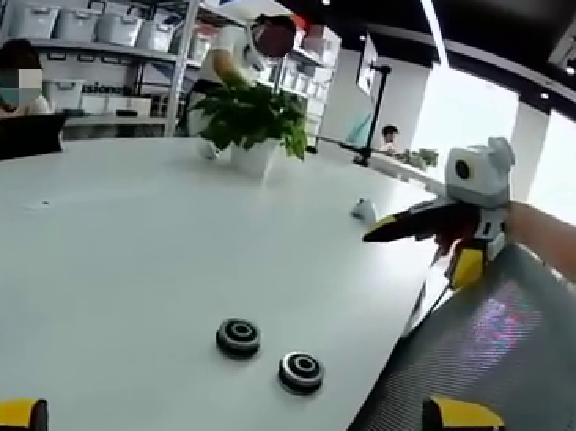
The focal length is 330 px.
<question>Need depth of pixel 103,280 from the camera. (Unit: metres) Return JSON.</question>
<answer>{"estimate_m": 0.342}</answer>
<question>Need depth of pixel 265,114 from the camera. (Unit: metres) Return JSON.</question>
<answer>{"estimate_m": 0.932}</answer>
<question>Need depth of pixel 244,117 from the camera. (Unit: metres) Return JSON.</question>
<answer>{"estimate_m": 0.943}</answer>
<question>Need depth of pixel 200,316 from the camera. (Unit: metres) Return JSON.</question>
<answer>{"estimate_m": 0.337}</answer>
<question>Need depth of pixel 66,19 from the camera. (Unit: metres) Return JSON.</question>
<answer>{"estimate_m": 1.530}</answer>
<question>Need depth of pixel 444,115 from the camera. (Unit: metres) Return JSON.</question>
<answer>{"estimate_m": 5.165}</answer>
